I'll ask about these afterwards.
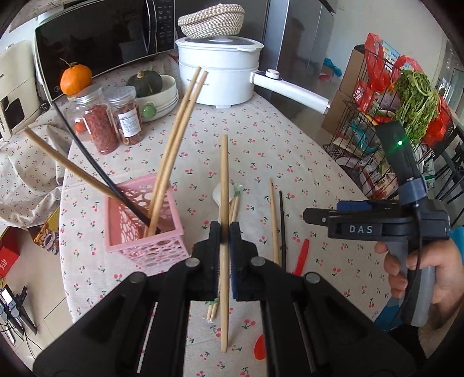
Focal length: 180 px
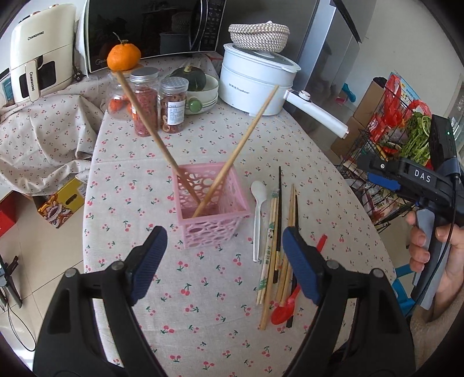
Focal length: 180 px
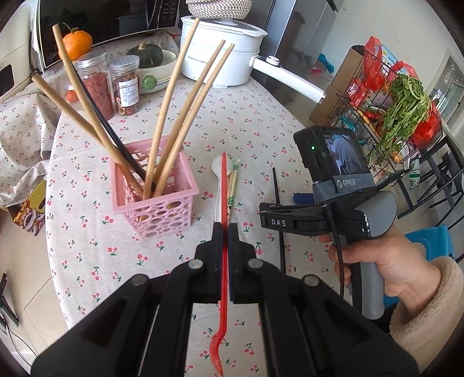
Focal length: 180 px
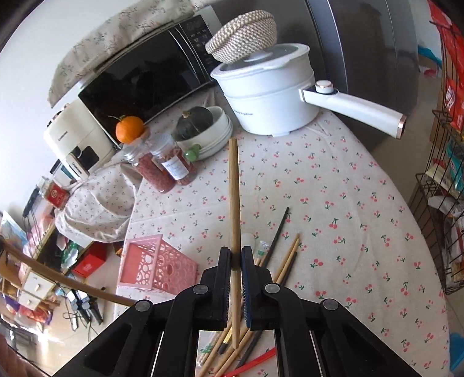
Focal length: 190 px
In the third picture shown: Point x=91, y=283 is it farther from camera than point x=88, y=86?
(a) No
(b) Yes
a
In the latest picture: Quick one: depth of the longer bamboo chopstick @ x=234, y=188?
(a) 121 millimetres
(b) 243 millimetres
a
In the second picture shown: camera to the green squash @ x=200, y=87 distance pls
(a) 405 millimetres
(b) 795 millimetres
a
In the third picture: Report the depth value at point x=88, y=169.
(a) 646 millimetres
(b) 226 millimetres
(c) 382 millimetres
b
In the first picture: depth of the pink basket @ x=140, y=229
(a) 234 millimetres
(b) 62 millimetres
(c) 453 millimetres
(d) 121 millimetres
a
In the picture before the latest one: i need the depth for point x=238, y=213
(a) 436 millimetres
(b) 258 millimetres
b
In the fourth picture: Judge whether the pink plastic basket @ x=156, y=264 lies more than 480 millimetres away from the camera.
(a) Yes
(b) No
b
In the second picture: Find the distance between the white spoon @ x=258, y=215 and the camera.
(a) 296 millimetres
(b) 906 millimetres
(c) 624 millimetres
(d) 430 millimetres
a
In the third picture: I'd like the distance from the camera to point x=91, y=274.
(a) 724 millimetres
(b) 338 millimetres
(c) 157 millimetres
c
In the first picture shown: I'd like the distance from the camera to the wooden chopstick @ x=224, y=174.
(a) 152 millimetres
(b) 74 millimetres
a
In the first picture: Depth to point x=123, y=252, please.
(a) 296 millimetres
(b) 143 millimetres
b
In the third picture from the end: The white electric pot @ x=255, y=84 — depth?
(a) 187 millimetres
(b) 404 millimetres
b
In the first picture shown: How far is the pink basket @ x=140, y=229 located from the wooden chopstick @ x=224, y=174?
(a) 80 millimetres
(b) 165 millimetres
b
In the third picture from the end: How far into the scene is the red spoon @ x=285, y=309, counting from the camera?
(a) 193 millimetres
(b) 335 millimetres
a
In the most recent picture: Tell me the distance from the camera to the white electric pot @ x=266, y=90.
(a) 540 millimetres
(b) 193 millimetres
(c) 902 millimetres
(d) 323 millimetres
d
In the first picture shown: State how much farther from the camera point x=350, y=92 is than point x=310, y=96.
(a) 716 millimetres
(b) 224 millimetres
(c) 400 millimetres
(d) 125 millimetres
c
